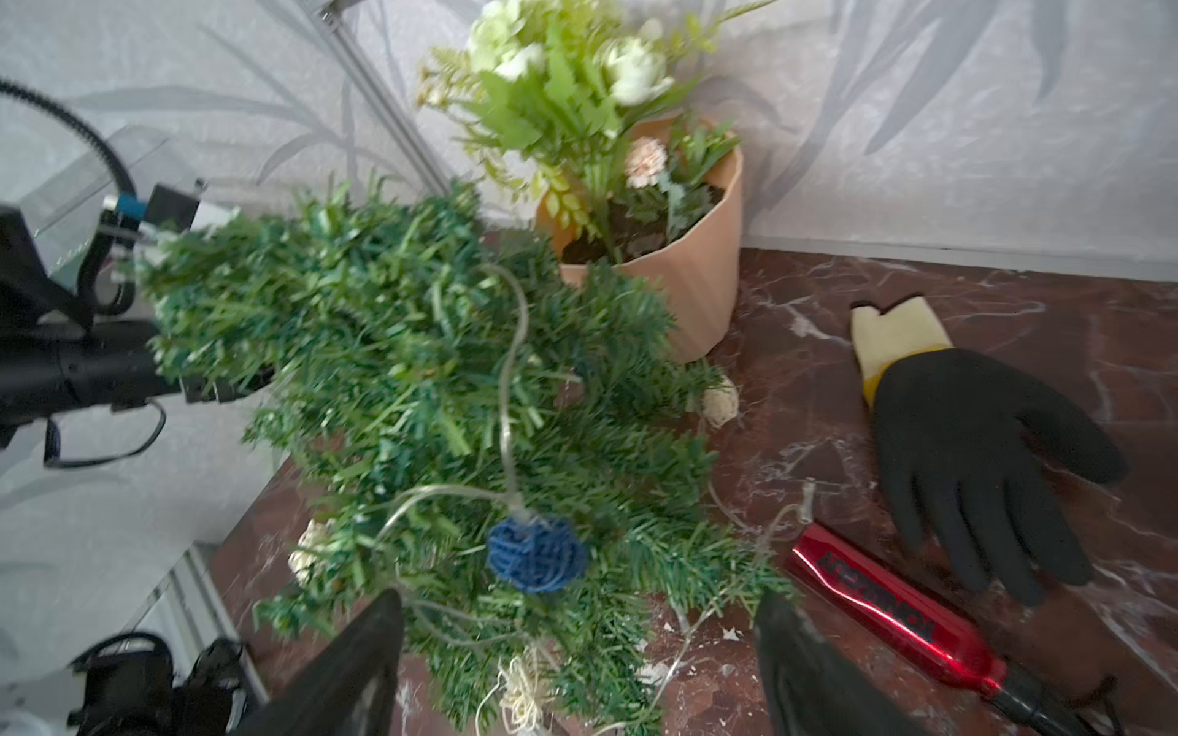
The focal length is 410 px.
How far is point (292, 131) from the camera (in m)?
0.655
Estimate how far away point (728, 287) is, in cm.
41.6
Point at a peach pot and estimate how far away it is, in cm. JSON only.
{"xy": [693, 267], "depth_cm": 34.8}
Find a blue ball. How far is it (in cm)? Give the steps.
Location: (537, 553)
Edges: (488, 556), (587, 554)
Size in the image = √((587 - 488)² + (556 - 554)²) = 99 px
Physical size ≈ 3.1 cm
Distance from the camera = focal length · physical size / size in the image = 410 · 3.1 / 99 = 12.8 cm
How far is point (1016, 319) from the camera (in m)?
0.368
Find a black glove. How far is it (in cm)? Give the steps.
Location: (959, 405)
Edges: (955, 573), (1019, 371)
Size in the image = √((1019 - 955)² + (573 - 371)²) = 212 px
Physical size ≈ 15.6 cm
Distance from the camera = focal length · physical size / size in the image = 410 · 15.6 / 212 = 30.2 cm
